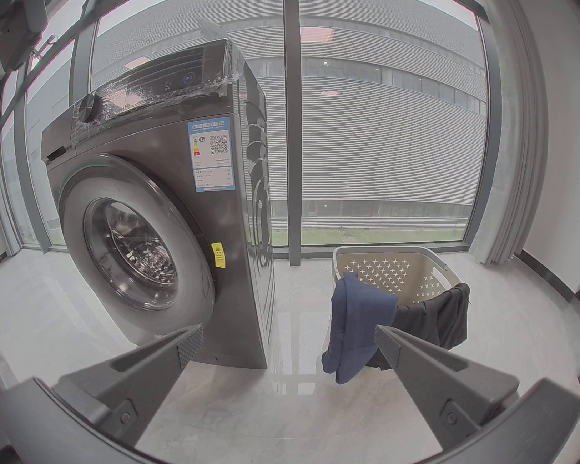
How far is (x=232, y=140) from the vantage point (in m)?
0.247

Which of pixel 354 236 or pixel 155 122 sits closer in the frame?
pixel 155 122

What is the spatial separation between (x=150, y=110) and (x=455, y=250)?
1855 mm

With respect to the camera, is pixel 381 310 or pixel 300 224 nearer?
pixel 381 310

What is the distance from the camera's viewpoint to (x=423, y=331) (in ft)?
1.238

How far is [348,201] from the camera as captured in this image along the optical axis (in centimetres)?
111.5

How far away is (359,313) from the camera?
1.183 feet

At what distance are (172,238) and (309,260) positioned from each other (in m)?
0.952

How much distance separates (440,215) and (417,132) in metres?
0.633

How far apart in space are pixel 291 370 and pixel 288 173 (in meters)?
0.829

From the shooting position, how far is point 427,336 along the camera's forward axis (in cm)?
38.0

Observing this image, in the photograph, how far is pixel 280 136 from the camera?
2.976 ft

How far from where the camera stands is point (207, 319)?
13.62 inches

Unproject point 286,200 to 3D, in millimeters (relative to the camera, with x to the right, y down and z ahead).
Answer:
(-20, -181, 1065)

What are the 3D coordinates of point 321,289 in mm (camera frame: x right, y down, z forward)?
(159, 293, 918)

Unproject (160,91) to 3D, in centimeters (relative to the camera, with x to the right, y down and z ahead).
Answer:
(-19.2, -21.1, 19.9)

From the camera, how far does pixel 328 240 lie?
48.12 inches

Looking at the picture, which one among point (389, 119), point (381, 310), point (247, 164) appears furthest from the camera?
point (389, 119)

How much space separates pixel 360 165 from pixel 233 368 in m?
1.163

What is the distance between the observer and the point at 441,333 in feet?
1.259

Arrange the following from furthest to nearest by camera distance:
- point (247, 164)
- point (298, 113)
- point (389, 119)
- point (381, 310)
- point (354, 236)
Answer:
point (354, 236), point (389, 119), point (298, 113), point (381, 310), point (247, 164)

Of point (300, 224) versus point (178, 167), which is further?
point (300, 224)

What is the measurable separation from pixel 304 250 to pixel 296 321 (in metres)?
0.515
